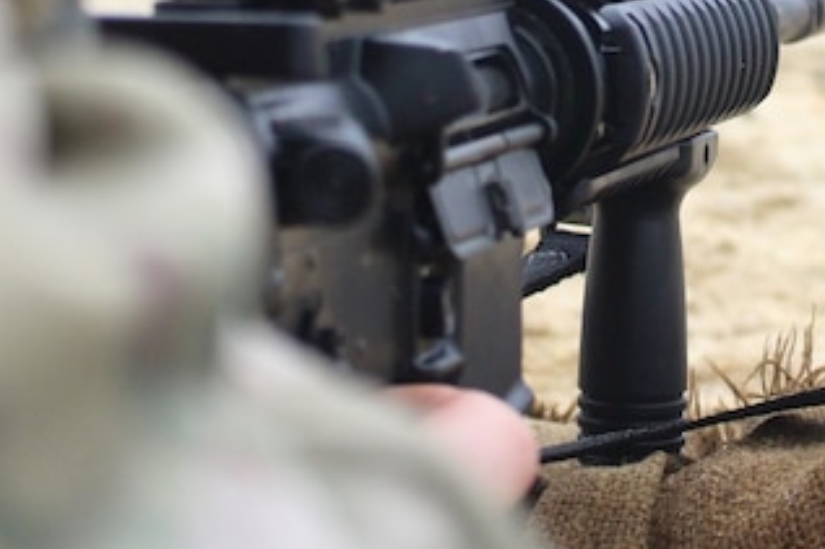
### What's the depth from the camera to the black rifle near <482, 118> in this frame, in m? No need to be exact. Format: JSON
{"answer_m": 1.34}

